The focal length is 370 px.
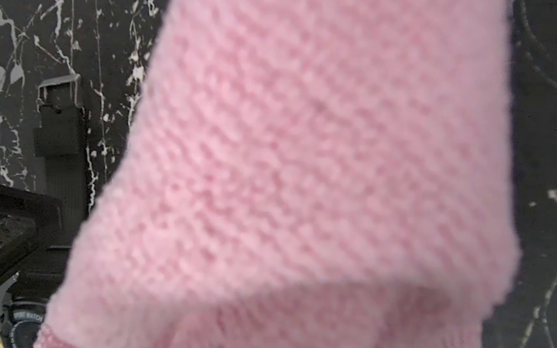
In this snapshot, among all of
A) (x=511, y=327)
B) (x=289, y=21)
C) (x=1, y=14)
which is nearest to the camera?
(x=289, y=21)

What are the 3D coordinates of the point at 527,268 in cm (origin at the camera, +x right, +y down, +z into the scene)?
(8.2, 2.9, 13.5)

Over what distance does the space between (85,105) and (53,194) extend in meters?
0.043

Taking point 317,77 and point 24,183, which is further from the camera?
point 24,183

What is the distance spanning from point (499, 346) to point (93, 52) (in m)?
0.195

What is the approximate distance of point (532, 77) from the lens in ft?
0.435

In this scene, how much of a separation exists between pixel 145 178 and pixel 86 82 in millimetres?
133

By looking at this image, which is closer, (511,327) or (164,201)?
(164,201)

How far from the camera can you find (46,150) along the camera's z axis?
0.166 metres

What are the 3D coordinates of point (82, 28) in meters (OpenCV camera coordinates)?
(-0.091, -0.063, 0.163)

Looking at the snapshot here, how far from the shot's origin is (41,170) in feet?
0.559

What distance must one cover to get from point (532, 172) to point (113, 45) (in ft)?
0.551

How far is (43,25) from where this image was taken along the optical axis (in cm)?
16.7

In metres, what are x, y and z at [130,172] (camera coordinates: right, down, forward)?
(-0.025, 0.000, 0.058)

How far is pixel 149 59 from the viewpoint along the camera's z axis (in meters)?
0.157

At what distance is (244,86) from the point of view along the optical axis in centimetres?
5.3

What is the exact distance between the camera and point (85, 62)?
163 mm

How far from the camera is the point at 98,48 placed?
0.530 ft

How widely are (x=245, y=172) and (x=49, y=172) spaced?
0.506ft

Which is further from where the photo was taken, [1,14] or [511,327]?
[1,14]

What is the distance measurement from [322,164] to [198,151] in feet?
0.059

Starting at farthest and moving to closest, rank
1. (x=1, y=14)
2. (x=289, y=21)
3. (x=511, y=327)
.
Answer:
(x=1, y=14) > (x=511, y=327) > (x=289, y=21)

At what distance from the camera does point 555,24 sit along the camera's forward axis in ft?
0.428
